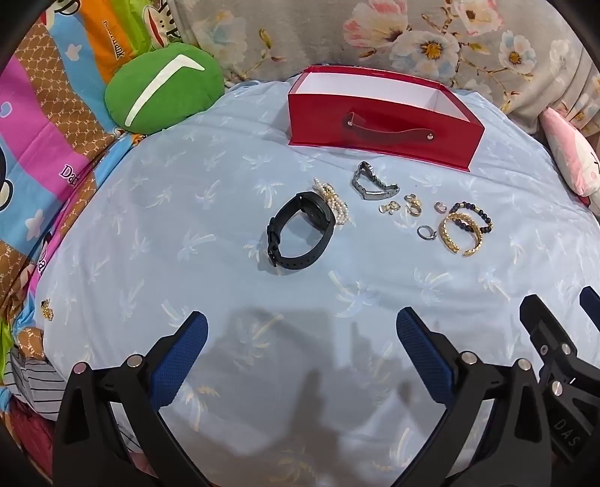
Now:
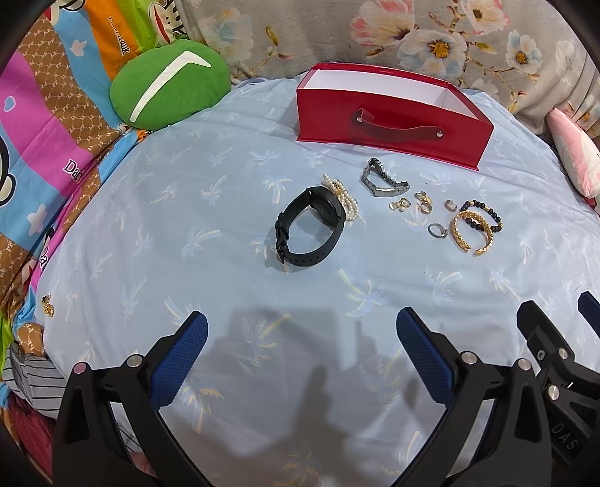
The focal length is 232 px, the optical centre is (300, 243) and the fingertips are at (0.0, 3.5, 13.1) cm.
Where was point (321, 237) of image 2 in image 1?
[311, 241]
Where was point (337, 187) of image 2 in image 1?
[327, 191]
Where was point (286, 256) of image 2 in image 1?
[278, 259]
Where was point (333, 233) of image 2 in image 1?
[323, 236]
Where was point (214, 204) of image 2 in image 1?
[208, 208]
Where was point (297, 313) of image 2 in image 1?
[289, 314]
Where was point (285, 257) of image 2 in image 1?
[277, 261]
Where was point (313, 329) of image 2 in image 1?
[305, 330]
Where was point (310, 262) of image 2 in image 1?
[301, 265]
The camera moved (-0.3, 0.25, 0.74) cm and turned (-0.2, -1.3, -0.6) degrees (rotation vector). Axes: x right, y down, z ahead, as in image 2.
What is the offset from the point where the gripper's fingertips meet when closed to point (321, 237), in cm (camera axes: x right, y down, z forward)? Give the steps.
Match in image 1: (311, 241)
Lens distortion: small
Corrected for the turn = (311, 241) rotated by (0.2, 1.3, 0.6) degrees = (316, 240)
Shift in x = 316 − 321 = -5 px, too small to triangulate
Estimated depth ≈ 23.8 cm
Right of the camera = (x − centre x) × depth ÷ focal length = (321 − 300) × 23.8 ÷ 232 = 2.2 cm
Down from the camera = (y − centre y) × depth ÷ focal length = (237 − 243) × 23.8 ÷ 232 = -0.6 cm
Offset = (right, down, depth) − fingertips = (2.2, -0.6, 23.8) − (0.0, 3.5, 13.1) = (2.2, -4.1, 10.7) cm
Between the fingers? no
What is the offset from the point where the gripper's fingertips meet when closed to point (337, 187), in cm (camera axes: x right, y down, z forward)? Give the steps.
Match in image 1: (327, 191)
Lens distortion: small
Corrected for the turn = (327, 191) rotated by (0.2, 1.3, 0.6) degrees = (333, 190)
Shift in x = 333 − 337 = -4 px, too small to triangulate
Estimated depth ≈ 26.6 cm
Right of the camera ≈ 4.4 cm
Down from the camera ≈ -6.7 cm
Offset = (right, down, depth) − fingertips = (4.4, -6.7, 26.6) − (0.0, 3.5, 13.1) = (4.4, -10.2, 13.5) cm
Between the fingers? no
